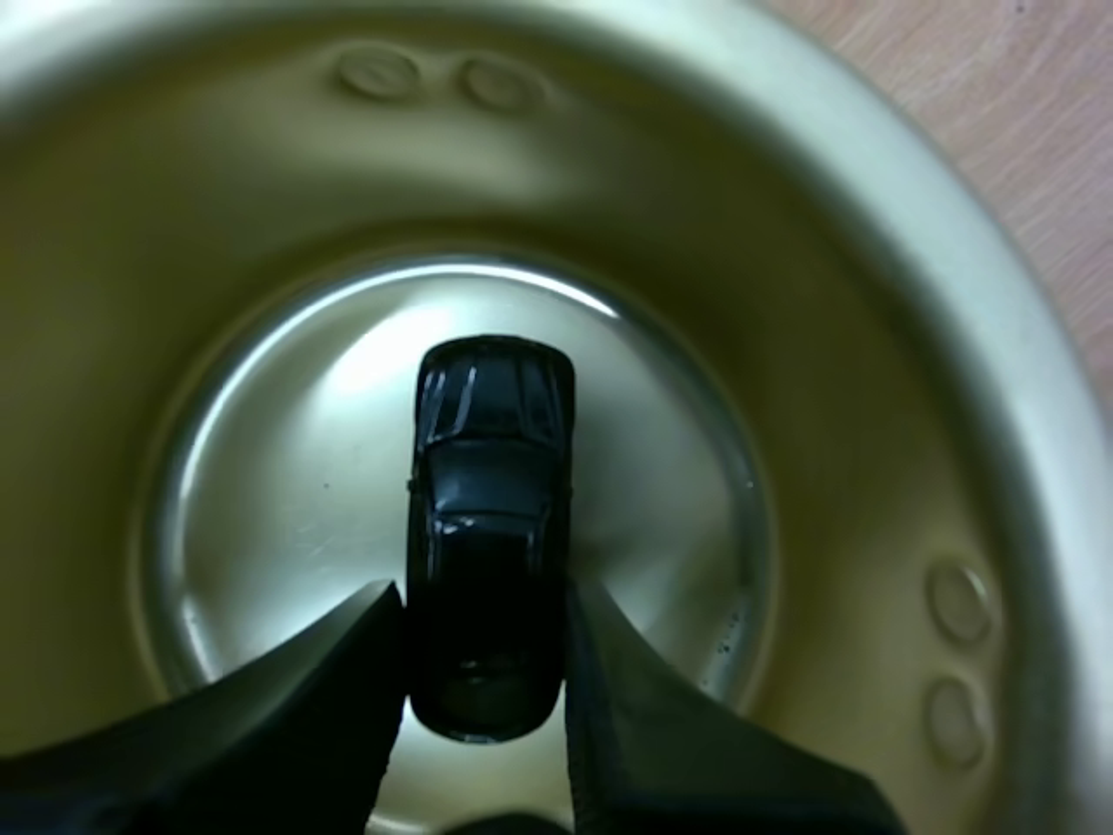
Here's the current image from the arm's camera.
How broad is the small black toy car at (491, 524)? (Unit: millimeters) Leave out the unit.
25
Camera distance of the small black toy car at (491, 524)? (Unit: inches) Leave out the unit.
4.0
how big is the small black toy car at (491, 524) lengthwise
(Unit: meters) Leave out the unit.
0.066
